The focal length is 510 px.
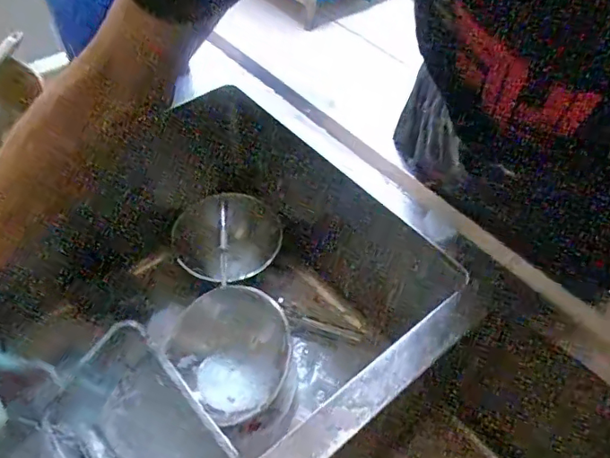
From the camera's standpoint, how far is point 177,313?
898 mm

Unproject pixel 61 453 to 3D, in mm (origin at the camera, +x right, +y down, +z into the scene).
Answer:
(-348, 320, 729)

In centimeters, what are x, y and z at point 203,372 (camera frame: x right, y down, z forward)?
(-15.7, 22.0, 78.6)

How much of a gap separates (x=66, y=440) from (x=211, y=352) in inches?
9.30

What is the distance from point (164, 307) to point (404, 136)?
19.88 inches

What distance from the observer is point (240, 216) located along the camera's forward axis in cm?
90.8

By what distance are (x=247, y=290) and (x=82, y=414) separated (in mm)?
304

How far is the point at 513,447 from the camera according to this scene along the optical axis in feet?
2.077

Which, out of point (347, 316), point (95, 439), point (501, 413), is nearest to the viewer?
point (501, 413)

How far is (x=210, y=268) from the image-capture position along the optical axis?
918 millimetres

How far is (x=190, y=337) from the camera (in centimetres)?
78.1

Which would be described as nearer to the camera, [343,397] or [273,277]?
[343,397]

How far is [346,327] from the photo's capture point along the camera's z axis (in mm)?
850

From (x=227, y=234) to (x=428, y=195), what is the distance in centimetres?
37.8

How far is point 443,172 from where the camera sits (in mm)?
604

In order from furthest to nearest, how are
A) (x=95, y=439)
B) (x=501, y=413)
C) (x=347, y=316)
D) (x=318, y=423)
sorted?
(x=347, y=316)
(x=95, y=439)
(x=501, y=413)
(x=318, y=423)

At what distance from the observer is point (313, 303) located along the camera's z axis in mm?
875

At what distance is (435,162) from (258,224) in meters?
0.389

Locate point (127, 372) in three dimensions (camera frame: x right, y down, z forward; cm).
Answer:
(-26.5, 21.4, 76.4)

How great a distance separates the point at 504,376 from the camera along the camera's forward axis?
2.088 ft

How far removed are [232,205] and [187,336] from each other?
248 millimetres

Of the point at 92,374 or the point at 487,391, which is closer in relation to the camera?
the point at 487,391

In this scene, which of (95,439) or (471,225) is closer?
(471,225)
